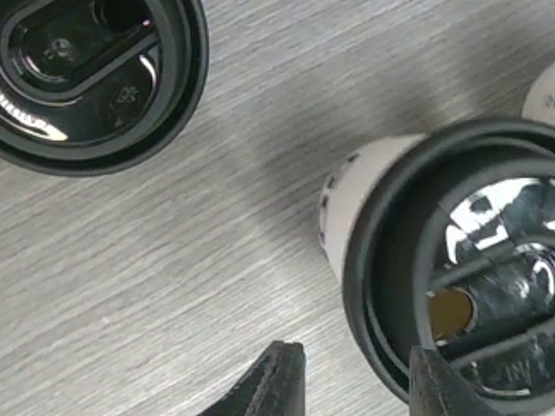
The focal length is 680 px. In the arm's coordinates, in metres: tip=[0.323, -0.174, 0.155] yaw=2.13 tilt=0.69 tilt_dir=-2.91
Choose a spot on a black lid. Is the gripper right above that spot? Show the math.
Black lid: at (57, 35)
Going straight down, the gripper lands at: (269, 244)
Gap right in the picture ≈ -0.069 m
Gap up in the picture ≈ 0.076 m
Picture right, in the arm's axes = (cos(yaw), sin(yaw)) = (cos(2.13), sin(2.13)) = (-0.531, 0.848)
Picture up, in the arm's axes = (-sin(yaw), cos(yaw)) = (-0.848, -0.531)
Move = gap right × picture right + gap up × picture up = -0.069 × (-0.531, 0.848) + 0.076 × (-0.848, -0.531) = (-0.028, -0.099) m
New position = tip + move = (0.323, -0.174) + (-0.028, -0.099) = (0.295, -0.273) m
Length of the move = √((-0.028)² + (-0.099)²) = 0.103 m
Lined up (within 0.02 m)? 0.103 ≥ 0.02, so no
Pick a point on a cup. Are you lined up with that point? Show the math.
Cup: at (477, 237)
Going straight down, the gripper lands at: (269, 244)
Gap right in the picture ≈ 0.039 m
Gap up in the picture ≈ 0.021 m
Picture right, in the arm's axes = (cos(yaw), sin(yaw)) = (cos(2.13), sin(2.13)) = (-0.531, 0.848)
Picture up, in the arm's axes = (-sin(yaw), cos(yaw)) = (-0.848, -0.531)
Move = gap right × picture right + gap up × picture up = 0.039 × (-0.531, 0.848) + 0.021 × (-0.848, -0.531) = (-0.039, 0.022) m
New position = tip + move = (0.323, -0.174) + (-0.039, 0.022) = (0.284, -0.152) m
Length of the move = √((-0.039)² + 0.022²) = 0.045 m
Lined up (within 0.02 m)? 0.045 ≥ 0.02, so no
